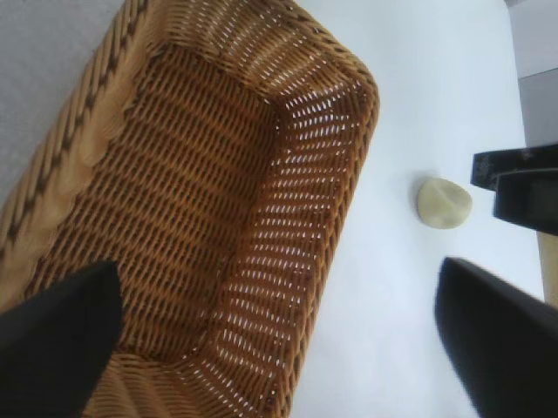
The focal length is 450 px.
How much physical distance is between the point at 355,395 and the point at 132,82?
349 mm

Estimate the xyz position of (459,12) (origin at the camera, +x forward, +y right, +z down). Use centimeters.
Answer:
(58.1, 22.5, -23.7)

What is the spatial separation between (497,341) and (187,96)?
280 millimetres

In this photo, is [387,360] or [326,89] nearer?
[326,89]

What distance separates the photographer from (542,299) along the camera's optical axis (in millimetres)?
660

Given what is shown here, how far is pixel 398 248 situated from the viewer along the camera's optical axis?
0.49 m

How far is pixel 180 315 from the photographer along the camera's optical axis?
12.43 inches

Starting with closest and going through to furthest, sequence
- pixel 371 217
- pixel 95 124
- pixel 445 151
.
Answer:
pixel 95 124 → pixel 371 217 → pixel 445 151

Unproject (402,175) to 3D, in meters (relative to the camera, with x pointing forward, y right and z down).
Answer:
(0.499, 0.131, -0.024)

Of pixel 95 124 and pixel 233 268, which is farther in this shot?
pixel 233 268

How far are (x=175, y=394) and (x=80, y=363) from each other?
7.59 inches

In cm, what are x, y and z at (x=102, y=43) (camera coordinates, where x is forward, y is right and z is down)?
(22.3, -9.0, -7.6)

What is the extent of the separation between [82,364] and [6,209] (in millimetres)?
120

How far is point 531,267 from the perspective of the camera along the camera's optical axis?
2.122 ft

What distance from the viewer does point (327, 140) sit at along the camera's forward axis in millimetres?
346

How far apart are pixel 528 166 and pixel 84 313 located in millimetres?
231

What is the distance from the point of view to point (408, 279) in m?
0.49

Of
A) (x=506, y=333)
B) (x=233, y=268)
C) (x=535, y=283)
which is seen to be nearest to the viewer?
(x=506, y=333)

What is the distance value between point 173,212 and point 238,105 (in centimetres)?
9.8

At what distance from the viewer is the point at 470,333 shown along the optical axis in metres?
0.11

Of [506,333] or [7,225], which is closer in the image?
[506,333]

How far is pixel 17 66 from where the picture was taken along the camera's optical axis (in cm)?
28.9

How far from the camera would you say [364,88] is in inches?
12.82
